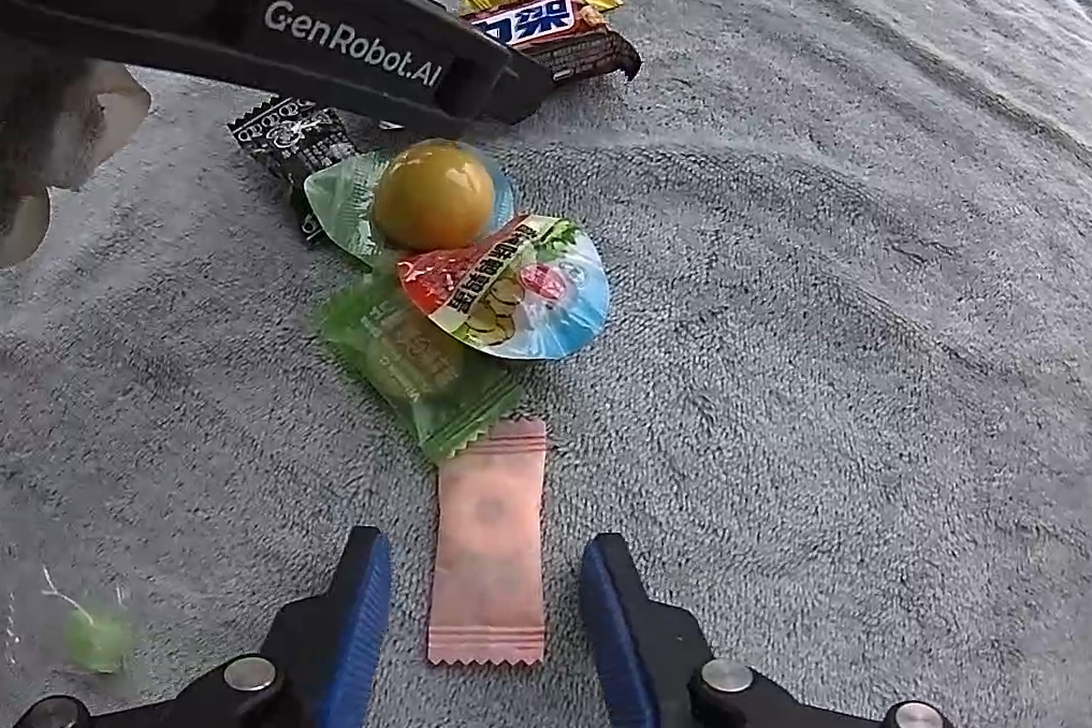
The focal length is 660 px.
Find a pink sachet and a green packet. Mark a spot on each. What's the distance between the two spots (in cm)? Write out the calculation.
Pink sachet: at (489, 602), depth ≈ 12.1 cm
Green packet: at (448, 389), depth ≈ 13.9 cm
Gap across the image ≈ 4.1 cm
Depth gap = 13.9 - 12.1 = 1.8 cm
Distance = √(gap across the image² + depth gap²) = √(4.1² + 1.8²) = 4.5 cm
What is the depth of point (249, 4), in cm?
6.6
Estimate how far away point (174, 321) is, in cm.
15.7
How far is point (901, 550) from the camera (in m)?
0.119
